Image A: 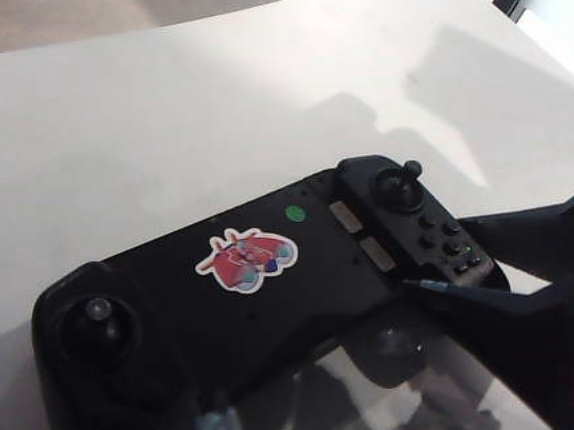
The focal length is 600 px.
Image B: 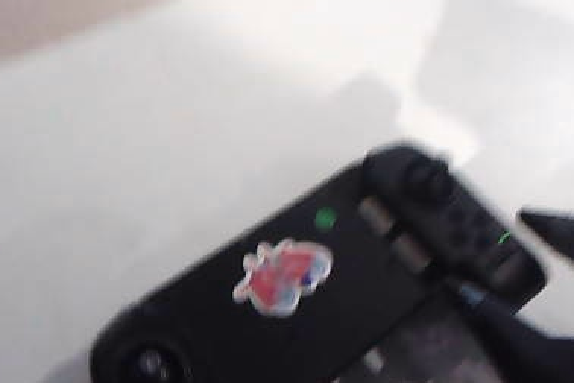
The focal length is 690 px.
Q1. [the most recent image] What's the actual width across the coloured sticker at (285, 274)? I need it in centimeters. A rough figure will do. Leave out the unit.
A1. 4

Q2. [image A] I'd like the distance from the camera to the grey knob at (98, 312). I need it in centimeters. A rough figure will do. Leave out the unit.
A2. 24

